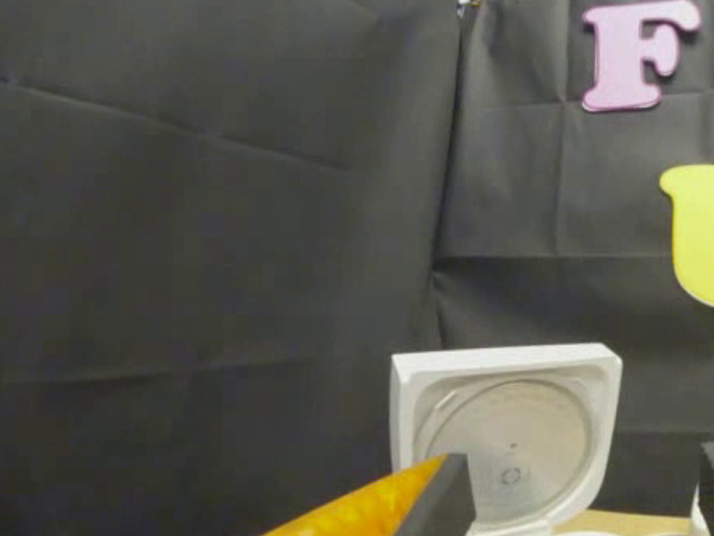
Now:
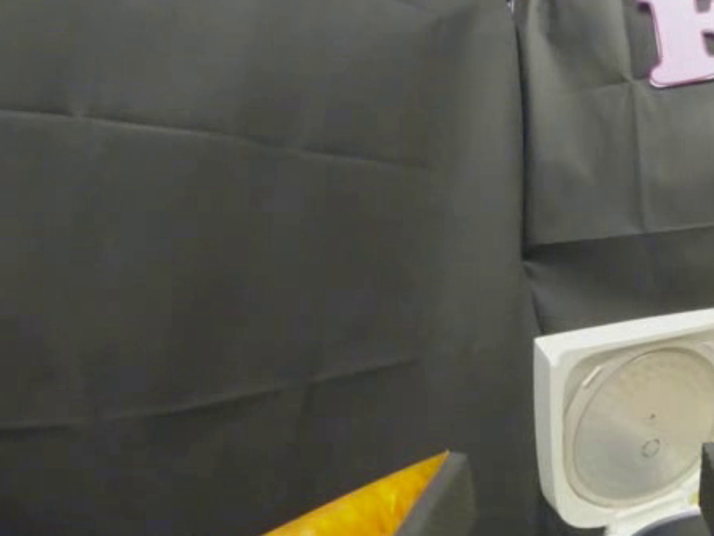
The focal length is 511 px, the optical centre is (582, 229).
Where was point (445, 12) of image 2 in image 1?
[390, 13]
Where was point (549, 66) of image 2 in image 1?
[486, 79]
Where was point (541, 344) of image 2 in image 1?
[398, 362]
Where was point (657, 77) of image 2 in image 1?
[589, 101]
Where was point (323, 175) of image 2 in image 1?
[238, 167]
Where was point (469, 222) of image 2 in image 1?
[381, 227]
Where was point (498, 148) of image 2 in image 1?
[422, 156]
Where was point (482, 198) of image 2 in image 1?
[398, 204]
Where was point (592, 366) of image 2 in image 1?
[447, 390]
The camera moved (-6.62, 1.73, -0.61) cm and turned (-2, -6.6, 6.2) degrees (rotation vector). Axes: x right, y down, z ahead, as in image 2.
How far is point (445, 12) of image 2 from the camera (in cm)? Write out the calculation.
Match in image 1: (390, 13)
Lens distortion: too large to triangulate
Estimated depth ≈ 115.1 cm
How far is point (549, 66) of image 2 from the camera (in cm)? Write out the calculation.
Match in image 1: (486, 79)
Lens distortion: too large to triangulate
Estimated depth ≈ 134.9 cm
